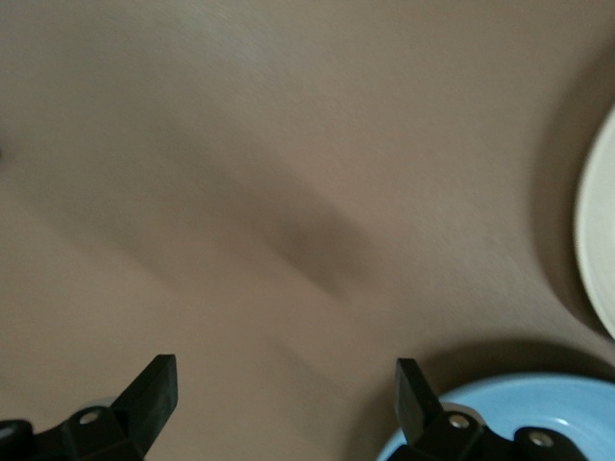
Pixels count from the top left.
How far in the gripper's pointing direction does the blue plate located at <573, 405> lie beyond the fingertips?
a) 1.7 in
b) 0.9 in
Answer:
a) 1.7 in
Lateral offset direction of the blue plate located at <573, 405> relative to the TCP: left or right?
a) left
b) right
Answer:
b) right
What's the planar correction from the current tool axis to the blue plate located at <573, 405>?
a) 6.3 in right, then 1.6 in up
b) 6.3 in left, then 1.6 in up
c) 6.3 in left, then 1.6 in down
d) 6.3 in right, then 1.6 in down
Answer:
d) 6.3 in right, then 1.6 in down
